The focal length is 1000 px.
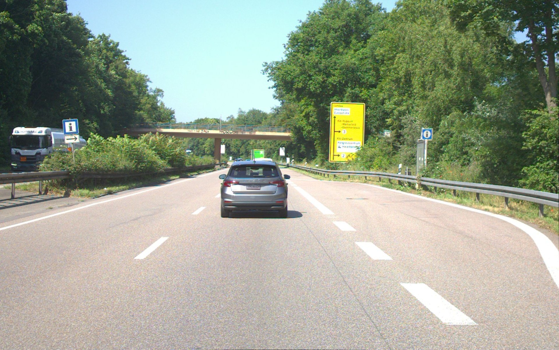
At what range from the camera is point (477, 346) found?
826 cm

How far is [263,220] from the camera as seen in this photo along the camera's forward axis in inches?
962

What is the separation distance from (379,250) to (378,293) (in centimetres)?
540

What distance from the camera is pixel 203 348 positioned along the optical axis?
805 centimetres

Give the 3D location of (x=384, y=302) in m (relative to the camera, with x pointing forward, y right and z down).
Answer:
(10.73, 1.15, 1.39)

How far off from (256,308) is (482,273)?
14.4 feet

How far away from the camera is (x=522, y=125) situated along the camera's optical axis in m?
35.7

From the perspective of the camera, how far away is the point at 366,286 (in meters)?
12.0

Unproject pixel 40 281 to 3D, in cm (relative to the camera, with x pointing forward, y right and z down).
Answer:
(1233, -293, 134)

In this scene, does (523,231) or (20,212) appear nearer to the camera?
(523,231)

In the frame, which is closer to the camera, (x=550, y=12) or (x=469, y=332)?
(x=469, y=332)

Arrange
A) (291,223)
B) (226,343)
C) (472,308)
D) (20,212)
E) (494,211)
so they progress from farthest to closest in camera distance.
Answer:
(494,211) → (20,212) → (291,223) → (472,308) → (226,343)

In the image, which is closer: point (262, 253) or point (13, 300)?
point (13, 300)

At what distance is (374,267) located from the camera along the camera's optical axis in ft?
46.4

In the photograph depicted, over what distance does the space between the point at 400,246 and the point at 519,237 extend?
10.7 feet

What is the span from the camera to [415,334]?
8.84m

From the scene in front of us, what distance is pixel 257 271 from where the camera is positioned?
528 inches

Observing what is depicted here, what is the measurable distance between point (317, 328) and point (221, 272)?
4375mm

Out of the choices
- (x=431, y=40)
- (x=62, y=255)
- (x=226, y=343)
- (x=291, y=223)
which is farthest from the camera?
(x=431, y=40)

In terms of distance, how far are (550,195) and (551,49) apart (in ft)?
19.6

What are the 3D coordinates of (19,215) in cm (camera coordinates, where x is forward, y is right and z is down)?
(2568, -664, 113)

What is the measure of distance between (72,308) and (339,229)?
11.5 m

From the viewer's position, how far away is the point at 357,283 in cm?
1244
